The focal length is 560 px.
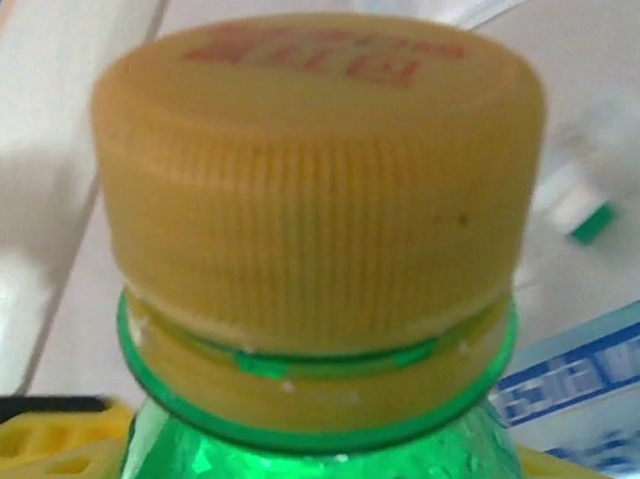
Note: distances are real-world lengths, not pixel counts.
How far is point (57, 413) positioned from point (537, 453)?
0.128m

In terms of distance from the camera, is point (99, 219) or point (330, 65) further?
point (99, 219)

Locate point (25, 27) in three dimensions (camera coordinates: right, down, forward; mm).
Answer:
(-291, -209, 550)

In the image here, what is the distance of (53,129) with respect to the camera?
1.940ft

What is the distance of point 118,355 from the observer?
0.468 meters

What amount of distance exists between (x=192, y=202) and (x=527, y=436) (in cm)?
16.4

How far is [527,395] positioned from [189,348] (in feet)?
0.505

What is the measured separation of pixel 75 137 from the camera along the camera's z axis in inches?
23.96

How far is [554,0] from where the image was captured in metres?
0.280

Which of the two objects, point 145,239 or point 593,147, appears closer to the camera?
point 145,239

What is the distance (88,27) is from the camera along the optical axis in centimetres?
59.0

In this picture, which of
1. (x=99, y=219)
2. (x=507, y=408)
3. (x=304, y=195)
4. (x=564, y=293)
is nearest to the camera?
(x=304, y=195)

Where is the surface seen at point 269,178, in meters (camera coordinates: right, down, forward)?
(-0.004, -0.005, 0.049)

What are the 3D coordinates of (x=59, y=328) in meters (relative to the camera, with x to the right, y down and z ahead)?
(-0.268, 0.091, 0.561)

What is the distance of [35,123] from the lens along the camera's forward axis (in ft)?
1.891

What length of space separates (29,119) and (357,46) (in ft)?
1.953

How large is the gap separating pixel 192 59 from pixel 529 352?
0.160 meters

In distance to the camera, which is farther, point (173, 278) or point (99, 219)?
point (99, 219)

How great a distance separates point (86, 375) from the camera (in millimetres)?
498

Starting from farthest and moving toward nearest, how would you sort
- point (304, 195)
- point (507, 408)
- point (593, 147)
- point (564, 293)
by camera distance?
point (564, 293) > point (593, 147) > point (507, 408) > point (304, 195)

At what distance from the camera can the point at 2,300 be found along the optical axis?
595mm

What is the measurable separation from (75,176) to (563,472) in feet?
2.065

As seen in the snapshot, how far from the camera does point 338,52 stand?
0.069 m
